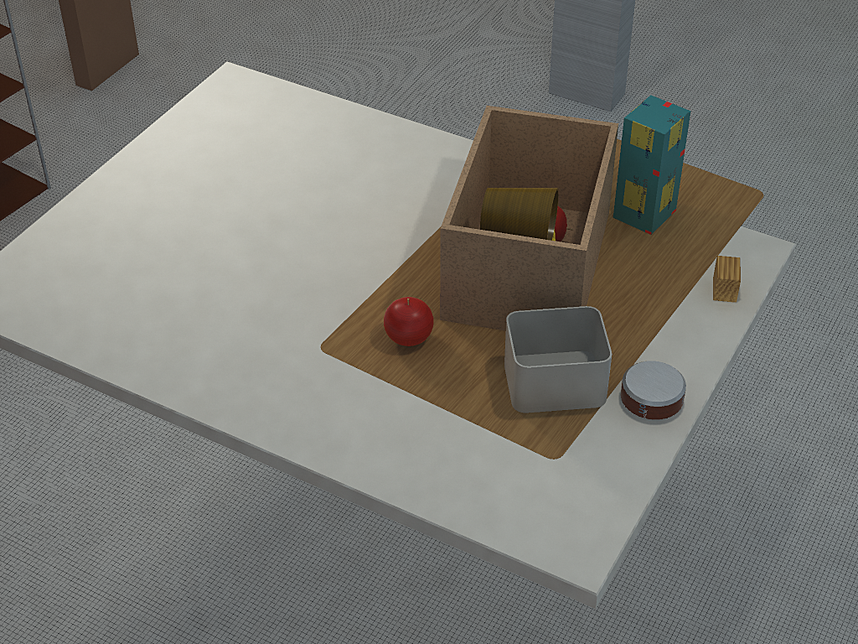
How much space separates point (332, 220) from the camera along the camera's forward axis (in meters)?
2.201

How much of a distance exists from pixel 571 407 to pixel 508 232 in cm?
26.3

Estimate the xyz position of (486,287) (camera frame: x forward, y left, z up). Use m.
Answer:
(1.971, -0.080, 0.048)

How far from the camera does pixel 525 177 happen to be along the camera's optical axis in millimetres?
2192

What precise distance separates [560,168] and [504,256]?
11.71 inches

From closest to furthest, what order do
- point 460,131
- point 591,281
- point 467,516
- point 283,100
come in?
point 467,516 → point 591,281 → point 283,100 → point 460,131

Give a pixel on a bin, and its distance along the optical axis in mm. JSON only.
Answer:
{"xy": [554, 347], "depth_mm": 1973}

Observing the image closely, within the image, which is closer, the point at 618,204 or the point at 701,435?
the point at 618,204

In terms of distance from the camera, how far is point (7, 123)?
3475mm

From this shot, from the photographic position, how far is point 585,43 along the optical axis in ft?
12.067

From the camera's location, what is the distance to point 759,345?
3.121m

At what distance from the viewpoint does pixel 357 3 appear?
418.7 centimetres

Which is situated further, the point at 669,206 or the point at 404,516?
the point at 669,206

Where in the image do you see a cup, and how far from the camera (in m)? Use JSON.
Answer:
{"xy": [520, 211], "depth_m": 1.957}

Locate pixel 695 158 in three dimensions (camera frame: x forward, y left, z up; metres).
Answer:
(3.624, -0.681, 0.417)

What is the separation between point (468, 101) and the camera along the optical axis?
381.4 cm

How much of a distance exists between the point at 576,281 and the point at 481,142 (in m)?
0.286

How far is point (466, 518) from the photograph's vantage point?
176.9cm

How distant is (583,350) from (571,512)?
29.0 cm
